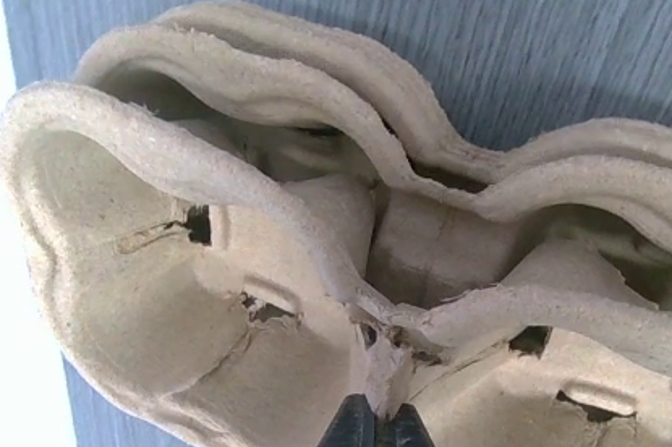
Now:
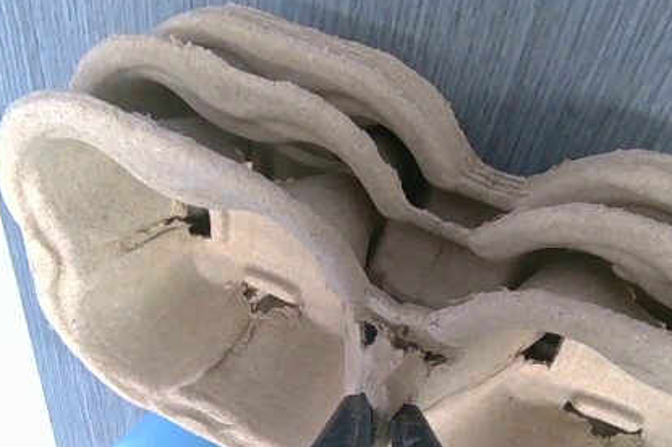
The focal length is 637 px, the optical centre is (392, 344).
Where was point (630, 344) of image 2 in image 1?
moved
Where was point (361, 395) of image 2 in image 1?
moved
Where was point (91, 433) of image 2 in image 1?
out of view
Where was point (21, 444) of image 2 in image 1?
out of view
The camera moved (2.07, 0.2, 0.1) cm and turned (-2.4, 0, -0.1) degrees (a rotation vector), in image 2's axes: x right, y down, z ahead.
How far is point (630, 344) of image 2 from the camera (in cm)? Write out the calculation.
In image 1: it moved, so can't triangulate
Depth by eye ≈ 11.0 cm
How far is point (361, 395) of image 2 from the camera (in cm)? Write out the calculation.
In image 1: it moved, so can't triangulate
Depth by eye ≈ 14.4 cm
